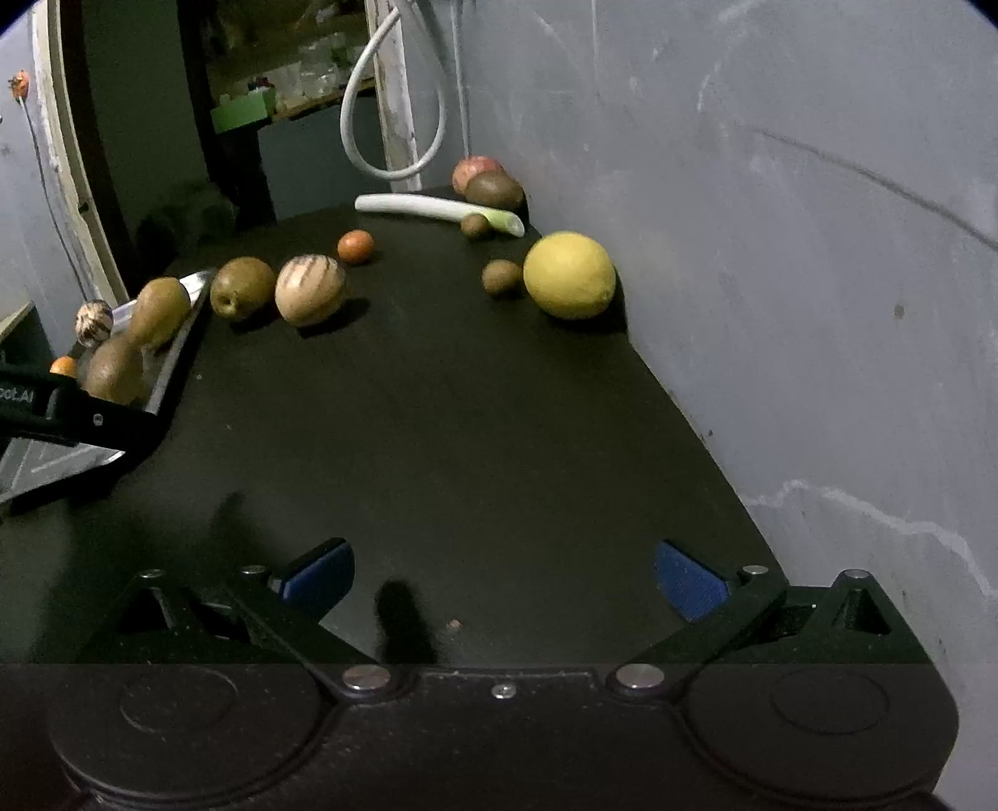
Which statement about distance from the camera is true: the large yellow lemon near <569, 277> is nearer or the white hose near <351, 153> is nearer?
A: the white hose is nearer
B: the large yellow lemon is nearer
B
Rejecting the object shown higher in the frame, which of the large yellow lemon near <569, 277> or the white hose near <351, 153> would be chosen?
A: the large yellow lemon
B: the white hose
A
To put the white hose near <351, 153> on the opposite side of the large yellow lemon near <569, 277> in the camera's view, should it be moved right or left?
A: right
B: left
A
If paint floods the photo upward from the bottom, does the white hose near <351, 153> stay clear of it longer than the large yellow lemon near <569, 277>?
A: no
B: yes
B
If the large yellow lemon near <569, 277> were pushed straight toward the white hose near <351, 153>, which way would it move from the camera's view, right or left?
A: left
B: right
A
